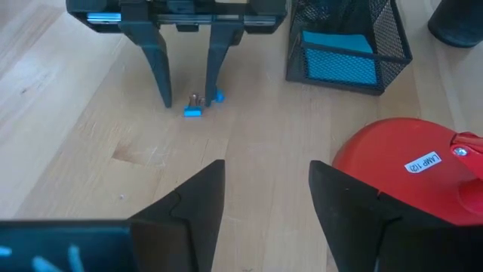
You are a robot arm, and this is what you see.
[request] Specify the displacement of the fingertips to the organizer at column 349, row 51, resolved along the gripper's left-right, up-down and forward-back axes.
[reply] To get to the organizer: 3.6 inches to the right, 1.9 inches up and 5.8 inches forward.
[request] Is the gripper to the left of the small white label at column 430, row 159 in the image?
[reply] Yes.
